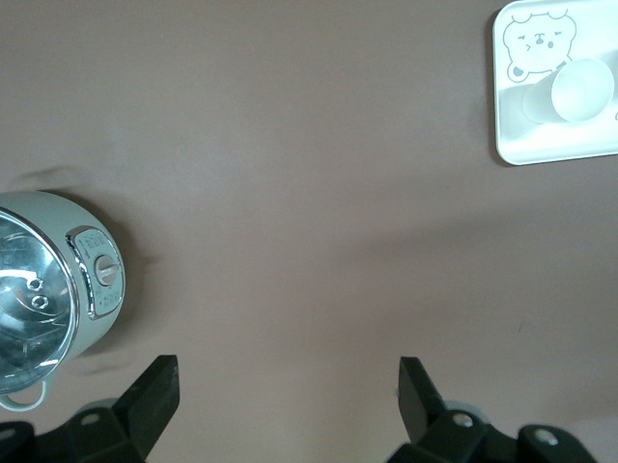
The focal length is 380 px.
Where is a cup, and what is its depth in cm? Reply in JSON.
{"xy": [575, 92], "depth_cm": 45.9}
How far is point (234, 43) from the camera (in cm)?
52.0
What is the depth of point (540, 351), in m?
0.602
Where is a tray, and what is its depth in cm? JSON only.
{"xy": [567, 31], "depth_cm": 52.3}
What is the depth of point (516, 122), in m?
0.540
